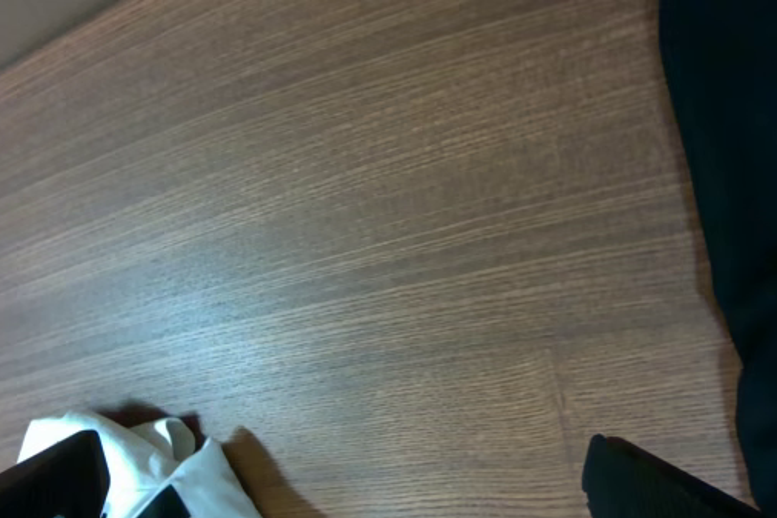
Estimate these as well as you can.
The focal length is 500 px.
### Does the black garment seen at [754, 53] lie closer than 340 millimetres to the tips of the claw? (Y/N)
Y

### Distance, please: fingertips to the white fabric seen at [154, 461]. (in millimetres) Reply in plain English.
The white fabric seen at [154, 461] is located 242 millimetres from the end effector's fingertips.

